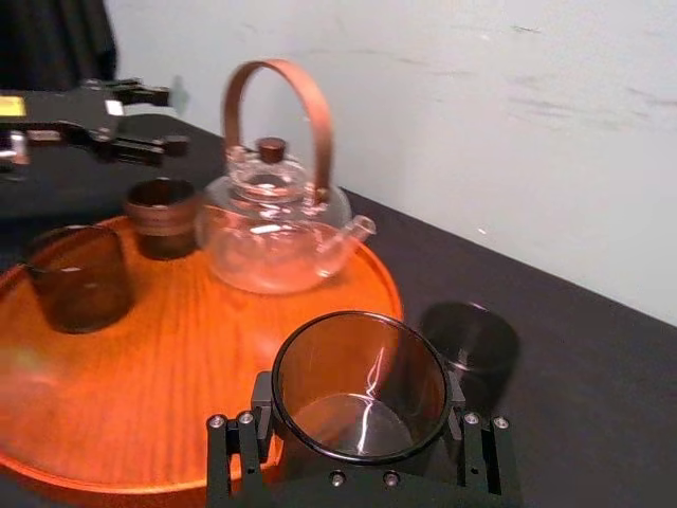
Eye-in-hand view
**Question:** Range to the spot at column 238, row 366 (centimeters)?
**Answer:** 30.6

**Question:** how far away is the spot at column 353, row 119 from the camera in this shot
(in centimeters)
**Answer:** 55.9

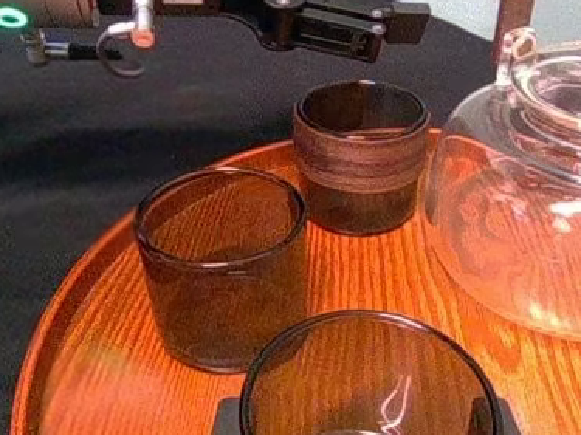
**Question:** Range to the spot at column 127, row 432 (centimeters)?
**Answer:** 23.2

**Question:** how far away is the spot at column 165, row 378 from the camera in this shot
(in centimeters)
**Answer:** 25.2

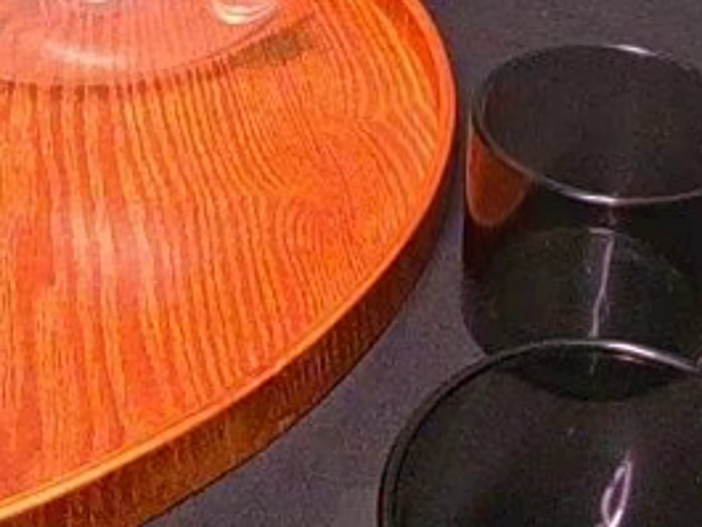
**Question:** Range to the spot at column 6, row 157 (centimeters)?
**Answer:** 31.9

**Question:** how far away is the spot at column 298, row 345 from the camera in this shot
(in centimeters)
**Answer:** 23.7

